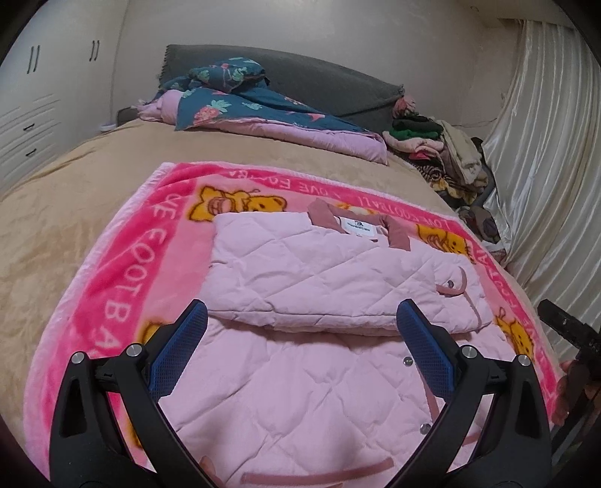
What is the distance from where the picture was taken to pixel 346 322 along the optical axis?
23.4 centimetres

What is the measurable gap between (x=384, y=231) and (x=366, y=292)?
0.940 ft

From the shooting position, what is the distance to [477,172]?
1435 millimetres

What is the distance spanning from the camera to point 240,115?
41.23 inches

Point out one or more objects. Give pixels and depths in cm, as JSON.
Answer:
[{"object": "bright pink cartoon blanket", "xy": [124, 285], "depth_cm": 25.7}, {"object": "pink quilted jacket", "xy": [319, 300], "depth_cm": 24.4}]

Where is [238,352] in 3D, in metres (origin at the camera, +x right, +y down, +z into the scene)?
(-0.064, 0.118, 0.215)

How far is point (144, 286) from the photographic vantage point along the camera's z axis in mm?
270

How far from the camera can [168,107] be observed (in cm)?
105.4

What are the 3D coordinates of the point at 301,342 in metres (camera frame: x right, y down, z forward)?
(0.001, 0.119, 0.246)

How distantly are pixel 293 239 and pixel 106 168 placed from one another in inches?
28.33

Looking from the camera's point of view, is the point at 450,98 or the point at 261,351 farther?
the point at 450,98

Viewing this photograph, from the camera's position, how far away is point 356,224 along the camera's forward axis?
50.2 cm

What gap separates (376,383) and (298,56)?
2.225 metres

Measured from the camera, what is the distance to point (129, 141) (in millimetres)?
775

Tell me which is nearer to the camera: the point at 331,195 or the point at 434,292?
the point at 434,292

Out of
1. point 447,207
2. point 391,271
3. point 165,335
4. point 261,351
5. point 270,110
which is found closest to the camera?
point 165,335

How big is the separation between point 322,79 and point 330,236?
6.105ft

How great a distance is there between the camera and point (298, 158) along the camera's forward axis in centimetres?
94.3
